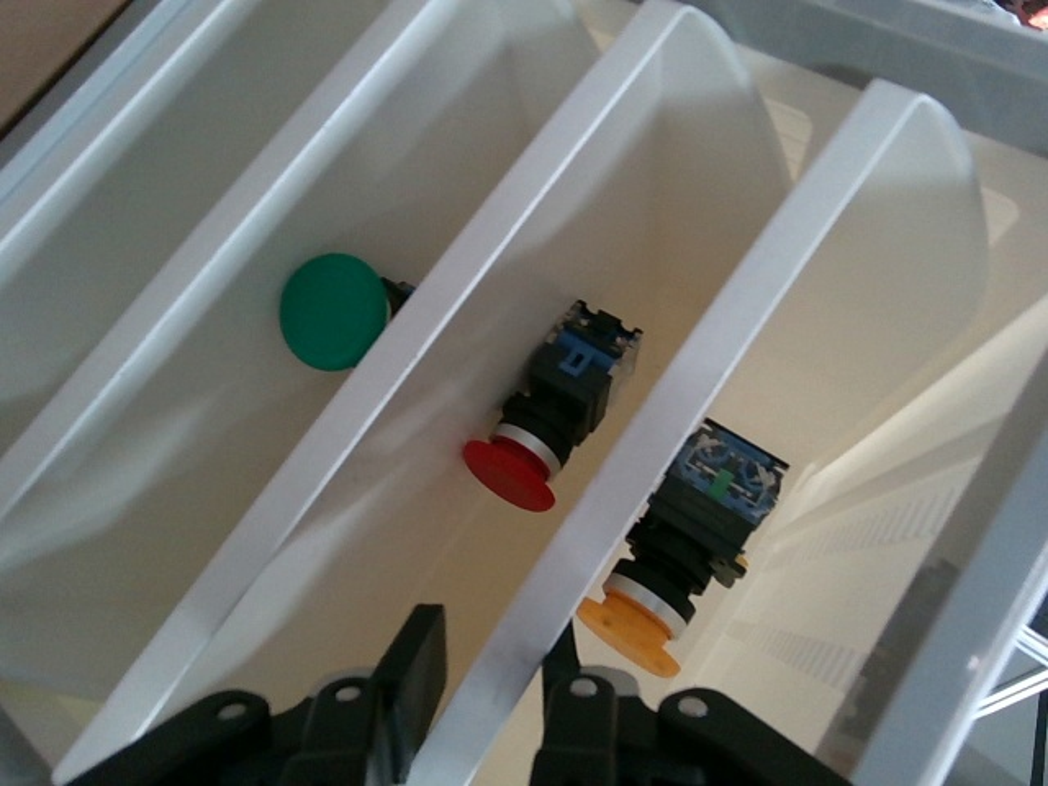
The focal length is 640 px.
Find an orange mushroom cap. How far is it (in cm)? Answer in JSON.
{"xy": [641, 626], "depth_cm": 20.0}
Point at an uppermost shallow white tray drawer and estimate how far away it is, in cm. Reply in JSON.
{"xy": [704, 326], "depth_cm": 15.7}
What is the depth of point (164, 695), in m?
0.145
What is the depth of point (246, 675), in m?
0.175
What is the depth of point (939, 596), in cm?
12.4
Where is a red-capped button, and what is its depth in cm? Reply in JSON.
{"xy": [510, 472], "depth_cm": 23.3}
